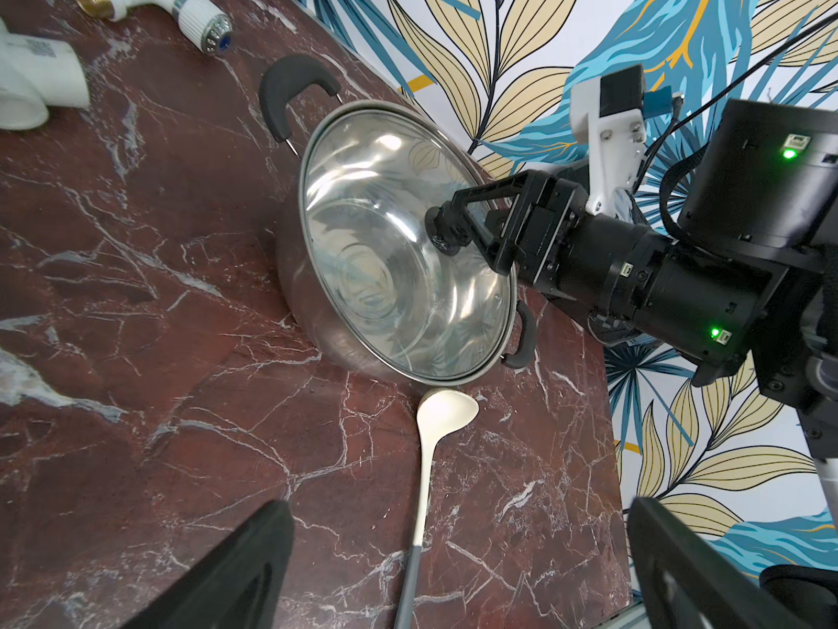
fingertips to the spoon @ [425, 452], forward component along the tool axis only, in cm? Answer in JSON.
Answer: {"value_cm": 23.4}
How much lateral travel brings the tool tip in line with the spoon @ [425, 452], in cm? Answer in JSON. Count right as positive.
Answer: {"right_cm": -4.0}
